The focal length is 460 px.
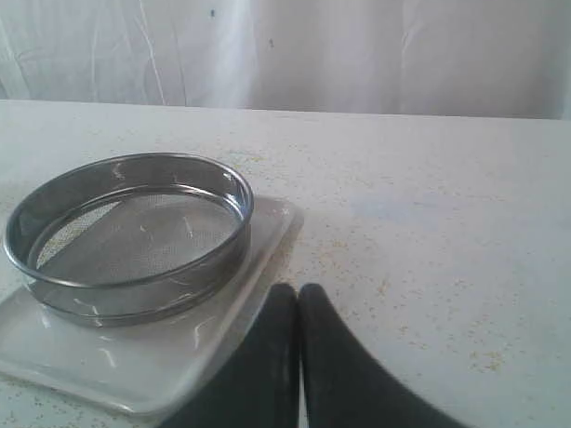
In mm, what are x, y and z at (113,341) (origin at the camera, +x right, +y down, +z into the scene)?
(-127, 95, 347)

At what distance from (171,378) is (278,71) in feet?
1.966

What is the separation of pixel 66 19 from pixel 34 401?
794 millimetres

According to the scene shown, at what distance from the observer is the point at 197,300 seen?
1.206 feet

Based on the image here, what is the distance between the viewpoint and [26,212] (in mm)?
409

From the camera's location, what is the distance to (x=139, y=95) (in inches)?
36.18

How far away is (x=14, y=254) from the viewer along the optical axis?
0.361m

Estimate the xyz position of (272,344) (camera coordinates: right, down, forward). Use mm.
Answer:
(-2, 25, 88)

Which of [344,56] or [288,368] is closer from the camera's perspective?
[288,368]

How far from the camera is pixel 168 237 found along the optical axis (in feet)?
1.482

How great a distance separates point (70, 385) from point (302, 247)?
0.713 feet

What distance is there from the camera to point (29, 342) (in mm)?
350

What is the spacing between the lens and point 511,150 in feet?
1.912

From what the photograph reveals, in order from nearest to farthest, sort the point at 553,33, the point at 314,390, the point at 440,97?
the point at 314,390, the point at 553,33, the point at 440,97

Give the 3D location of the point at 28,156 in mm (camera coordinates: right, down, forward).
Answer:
(-365, -82, 657)

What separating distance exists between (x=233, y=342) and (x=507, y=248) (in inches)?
10.10

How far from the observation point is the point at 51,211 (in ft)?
1.446

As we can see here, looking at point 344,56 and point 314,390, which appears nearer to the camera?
point 314,390

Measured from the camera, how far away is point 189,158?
483 mm

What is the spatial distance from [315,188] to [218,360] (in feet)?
0.837

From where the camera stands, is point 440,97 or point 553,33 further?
point 440,97

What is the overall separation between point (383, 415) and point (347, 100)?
0.757 metres

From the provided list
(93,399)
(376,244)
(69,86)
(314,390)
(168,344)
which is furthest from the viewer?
(69,86)
